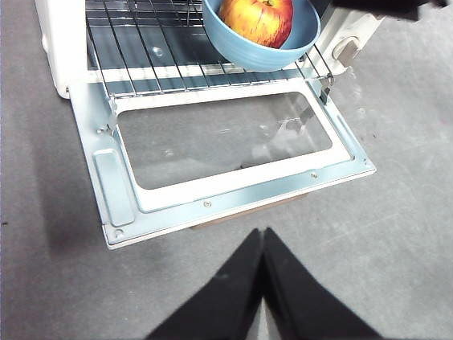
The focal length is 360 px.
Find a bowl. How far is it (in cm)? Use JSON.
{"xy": [261, 55], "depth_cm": 32.6}
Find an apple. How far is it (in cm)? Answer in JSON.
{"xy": [257, 11], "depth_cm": 33.2}
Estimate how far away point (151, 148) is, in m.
0.38
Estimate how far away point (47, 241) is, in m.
0.30
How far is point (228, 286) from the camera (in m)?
0.08
